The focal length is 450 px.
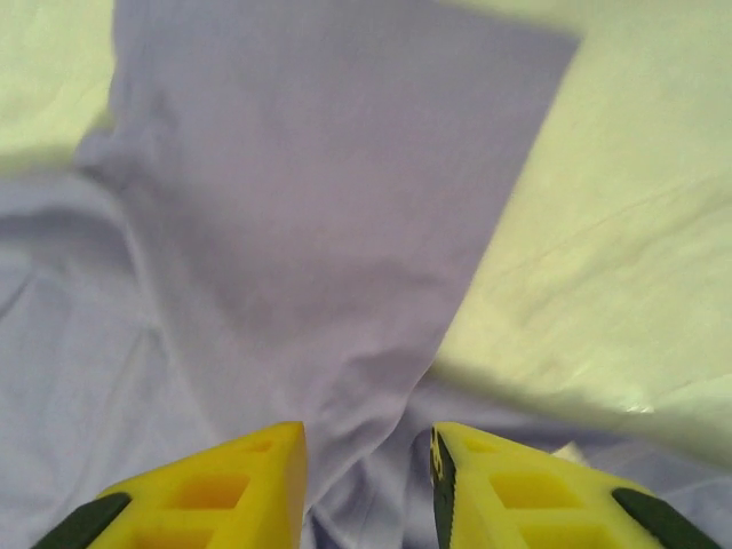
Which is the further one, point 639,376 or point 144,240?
point 144,240

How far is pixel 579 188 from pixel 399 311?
0.294ft

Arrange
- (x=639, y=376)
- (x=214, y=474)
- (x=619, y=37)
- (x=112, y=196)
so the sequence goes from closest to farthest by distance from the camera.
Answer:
(x=214, y=474)
(x=619, y=37)
(x=639, y=376)
(x=112, y=196)

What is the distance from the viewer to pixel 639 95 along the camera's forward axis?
162mm

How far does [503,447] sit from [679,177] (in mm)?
144

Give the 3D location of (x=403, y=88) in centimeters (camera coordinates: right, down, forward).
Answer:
(1.7, -7.6, 18.1)

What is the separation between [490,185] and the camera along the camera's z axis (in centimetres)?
18.2

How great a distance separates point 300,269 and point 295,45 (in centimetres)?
9.7

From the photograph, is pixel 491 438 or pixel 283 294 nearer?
pixel 491 438

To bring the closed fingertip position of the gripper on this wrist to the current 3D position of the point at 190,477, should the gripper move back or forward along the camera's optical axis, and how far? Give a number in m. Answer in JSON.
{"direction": "back", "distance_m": 0.023}

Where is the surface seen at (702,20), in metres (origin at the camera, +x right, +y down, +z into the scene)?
(0.117, -0.087, 0.152)

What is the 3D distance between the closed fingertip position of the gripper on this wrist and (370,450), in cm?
13.4

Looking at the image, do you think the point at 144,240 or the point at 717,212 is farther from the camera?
the point at 144,240

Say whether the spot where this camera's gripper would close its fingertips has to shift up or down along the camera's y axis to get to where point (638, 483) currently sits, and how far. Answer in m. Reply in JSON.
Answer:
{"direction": "down", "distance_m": 0.055}

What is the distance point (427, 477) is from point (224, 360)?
0.388ft

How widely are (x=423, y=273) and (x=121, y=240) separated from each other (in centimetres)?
15.7

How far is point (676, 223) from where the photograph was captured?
16.8 centimetres

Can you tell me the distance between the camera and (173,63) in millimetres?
203

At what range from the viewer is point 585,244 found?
17.8 centimetres

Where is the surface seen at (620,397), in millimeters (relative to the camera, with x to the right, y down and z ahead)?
(110, 51, 189)

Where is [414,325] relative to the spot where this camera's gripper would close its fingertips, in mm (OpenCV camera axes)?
(23, -13, 111)

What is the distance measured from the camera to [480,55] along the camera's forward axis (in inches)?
6.75

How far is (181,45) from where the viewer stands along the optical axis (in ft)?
0.657

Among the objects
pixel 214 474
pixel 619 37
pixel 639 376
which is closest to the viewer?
pixel 214 474

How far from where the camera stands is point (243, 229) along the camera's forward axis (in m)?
0.214

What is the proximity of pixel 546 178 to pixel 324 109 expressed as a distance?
0.096 metres

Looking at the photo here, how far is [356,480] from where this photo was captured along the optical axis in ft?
0.746
